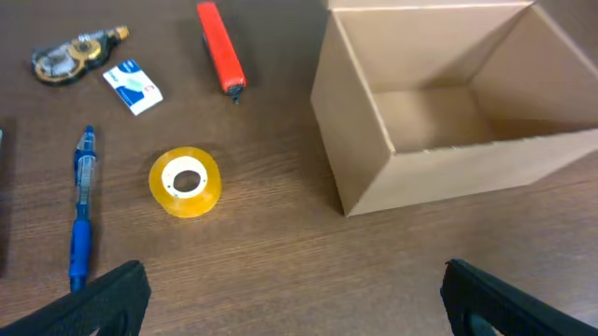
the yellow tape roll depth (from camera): 23 cm
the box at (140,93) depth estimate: 27 cm
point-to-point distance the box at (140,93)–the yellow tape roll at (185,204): 12 cm
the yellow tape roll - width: 5 cm
